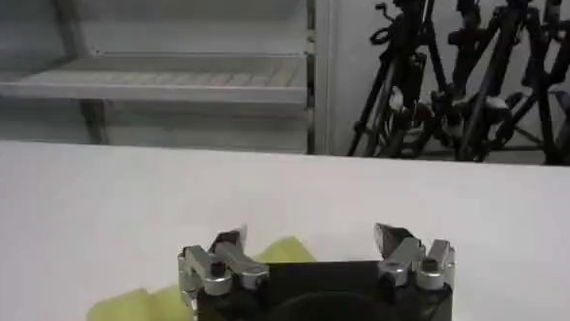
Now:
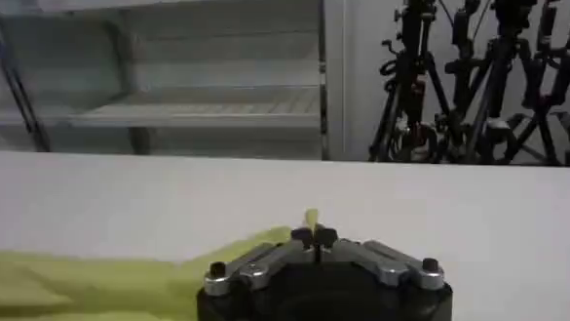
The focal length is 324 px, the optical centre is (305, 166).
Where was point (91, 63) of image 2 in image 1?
[22, 18]
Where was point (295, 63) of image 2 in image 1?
[274, 28]
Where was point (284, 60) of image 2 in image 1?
[261, 23]
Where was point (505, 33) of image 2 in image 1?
[514, 0]
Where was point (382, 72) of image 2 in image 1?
[372, 41]
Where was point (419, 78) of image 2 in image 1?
[419, 49]
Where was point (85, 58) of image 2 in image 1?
[12, 10]
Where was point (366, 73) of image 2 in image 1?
[354, 41]
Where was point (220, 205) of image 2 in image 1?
[186, 225]
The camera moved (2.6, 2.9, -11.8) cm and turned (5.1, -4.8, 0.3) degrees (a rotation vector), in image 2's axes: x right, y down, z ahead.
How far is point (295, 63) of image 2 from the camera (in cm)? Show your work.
Match in image 1: (274, 28)
Lens distortion: small
Without the rotation = (274, 28) rotated by (-5.1, 4.8, -0.3) degrees = (301, 62)
Disparity in x = 301 − 295 = 6 px, too small to triangulate
Depth by eye ≈ 123.6 cm
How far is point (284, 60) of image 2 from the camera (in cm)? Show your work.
Match in image 1: (261, 23)
Lens distortion: small
Without the rotation = (261, 23) rotated by (-5.1, 4.8, -0.3) degrees = (289, 57)
Disparity in x = 289 − 284 = 5 px, too small to triangulate
Depth by eye ≈ 123.7 cm
